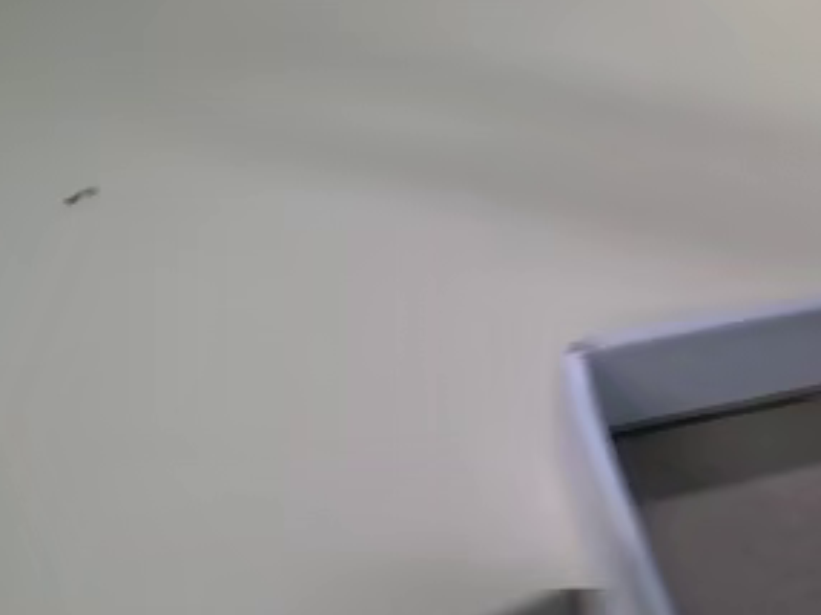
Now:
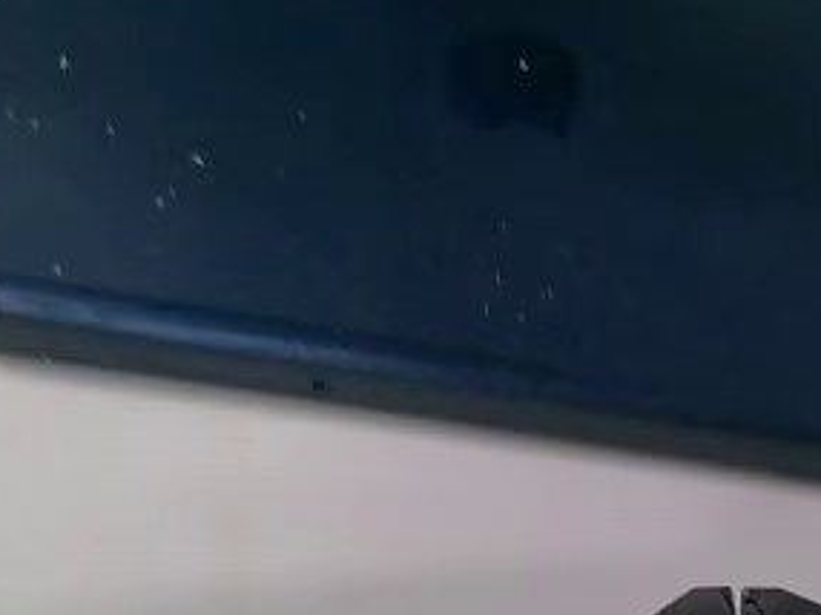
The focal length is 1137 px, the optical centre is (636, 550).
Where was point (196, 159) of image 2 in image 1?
out of view
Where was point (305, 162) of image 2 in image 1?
out of view
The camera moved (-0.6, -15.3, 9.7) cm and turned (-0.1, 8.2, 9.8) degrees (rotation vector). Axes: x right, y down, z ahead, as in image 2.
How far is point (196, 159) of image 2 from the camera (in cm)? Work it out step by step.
Match in image 1: out of view, so can't triangulate
Depth ≈ 12.0 cm
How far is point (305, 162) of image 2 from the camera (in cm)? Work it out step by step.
Match in image 1: out of view, so can't triangulate
Depth ≈ 12.3 cm
